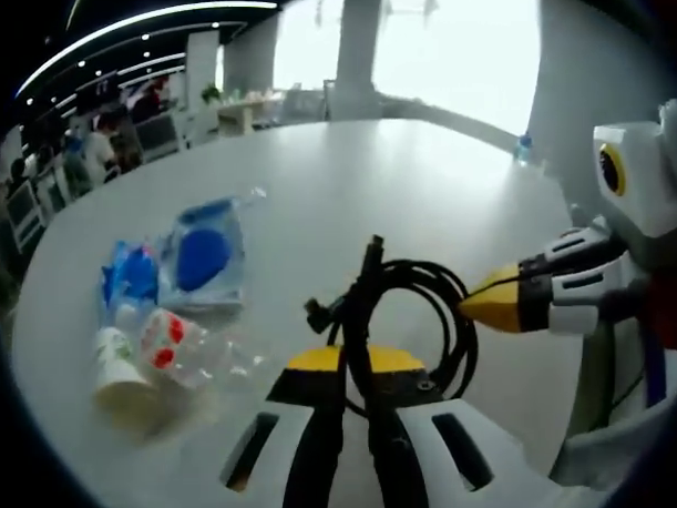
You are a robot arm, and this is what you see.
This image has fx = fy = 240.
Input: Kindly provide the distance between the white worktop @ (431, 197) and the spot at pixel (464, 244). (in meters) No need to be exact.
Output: 0.16 m
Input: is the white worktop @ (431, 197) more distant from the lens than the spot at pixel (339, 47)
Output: No
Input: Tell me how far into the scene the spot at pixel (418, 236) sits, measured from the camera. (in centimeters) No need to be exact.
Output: 34 cm
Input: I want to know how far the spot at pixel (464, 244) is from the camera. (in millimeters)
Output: 335 mm
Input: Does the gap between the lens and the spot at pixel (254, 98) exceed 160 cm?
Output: Yes
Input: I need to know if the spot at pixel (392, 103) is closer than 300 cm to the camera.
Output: Yes
